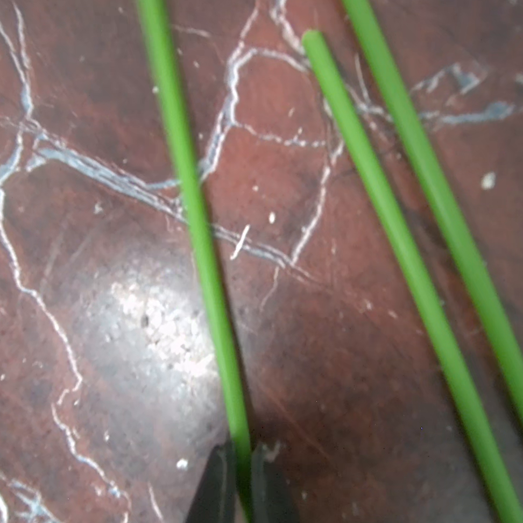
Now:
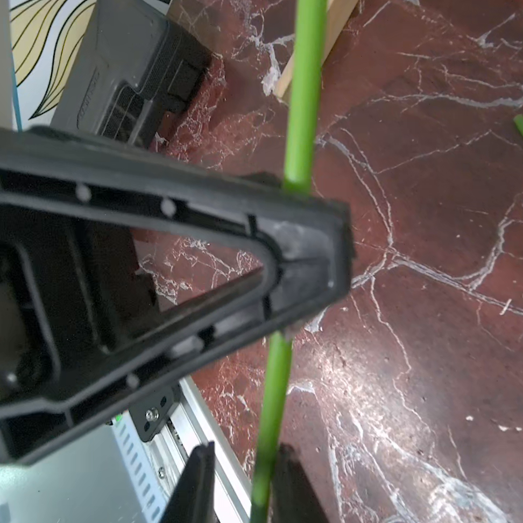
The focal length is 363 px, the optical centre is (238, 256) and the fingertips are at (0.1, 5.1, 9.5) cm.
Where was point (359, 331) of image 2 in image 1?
out of view
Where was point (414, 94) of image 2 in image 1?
out of view
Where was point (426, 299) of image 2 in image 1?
[102, 234]
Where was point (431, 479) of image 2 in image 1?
out of view
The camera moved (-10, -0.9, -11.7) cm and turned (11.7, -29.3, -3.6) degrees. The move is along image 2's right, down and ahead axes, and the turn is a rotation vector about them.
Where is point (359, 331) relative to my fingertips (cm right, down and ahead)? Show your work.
Match in image 1: out of view, so can't triangulate
Depth: about 24.9 cm
Right of the camera: about 8.3 cm
Down from the camera: about 4.8 cm
Offset = (right, down, depth) - fingertips = (8.3, 4.8, 24.9) - (0.1, 5.1, 9.5) = (8.2, -0.3, 15.4) cm
Would the fingertips close on that exact spot? no
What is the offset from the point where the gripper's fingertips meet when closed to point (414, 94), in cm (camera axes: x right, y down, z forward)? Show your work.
Match in image 1: out of view, so can't triangulate
Depth: about 24.3 cm
Right of the camera: about 11.8 cm
Down from the camera: about -10.1 cm
Offset = (right, down, depth) - fingertips = (11.8, -10.1, 24.3) - (0.1, 5.1, 9.5) = (11.7, -15.2, 14.8) cm
Would the fingertips close on that exact spot? no
